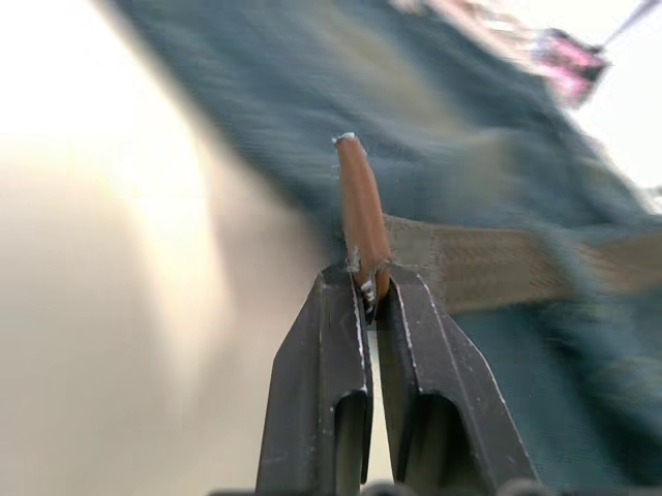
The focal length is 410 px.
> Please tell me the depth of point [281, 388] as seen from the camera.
6.1 cm from the camera.
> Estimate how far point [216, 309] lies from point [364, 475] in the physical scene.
It comes to 5.4 cm.
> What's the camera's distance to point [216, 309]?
10.2 cm, roughly.
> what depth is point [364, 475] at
Roughly 6.6 cm.
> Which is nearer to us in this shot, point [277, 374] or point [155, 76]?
Point [277, 374] is closest.
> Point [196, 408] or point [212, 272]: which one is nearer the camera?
Point [196, 408] is in front.
